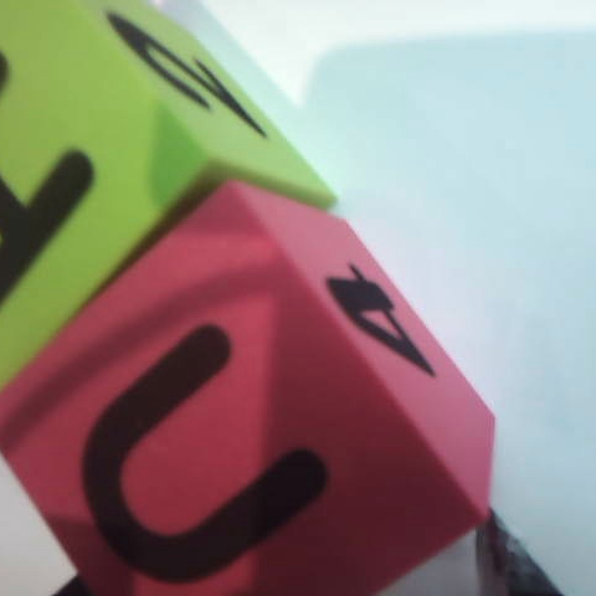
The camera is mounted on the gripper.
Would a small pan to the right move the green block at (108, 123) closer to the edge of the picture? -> yes
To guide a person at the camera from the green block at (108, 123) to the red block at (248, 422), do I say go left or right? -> right
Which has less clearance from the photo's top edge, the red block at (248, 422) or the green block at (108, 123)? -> the green block
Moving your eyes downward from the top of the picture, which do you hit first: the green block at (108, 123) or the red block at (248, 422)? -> the green block
